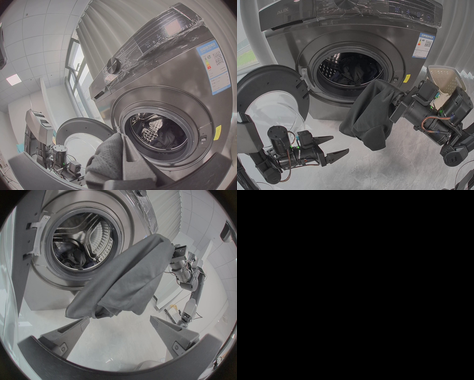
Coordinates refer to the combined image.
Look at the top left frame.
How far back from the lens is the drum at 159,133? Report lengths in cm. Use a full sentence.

The distance between the lens and the drum at 159,133 is 39.0 centimetres.

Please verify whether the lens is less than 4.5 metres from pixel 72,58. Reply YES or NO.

YES

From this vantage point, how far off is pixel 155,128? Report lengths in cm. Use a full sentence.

Pixel 155,128 has a depth from the camera of 50.2 centimetres.

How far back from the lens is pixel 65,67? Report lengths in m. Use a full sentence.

In camera coordinates, pixel 65,67 has a depth of 2.380 metres.

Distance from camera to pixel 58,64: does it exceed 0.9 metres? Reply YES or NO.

YES

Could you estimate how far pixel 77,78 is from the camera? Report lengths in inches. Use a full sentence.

Pixel 77,78 is at a depth of 94.8 inches.

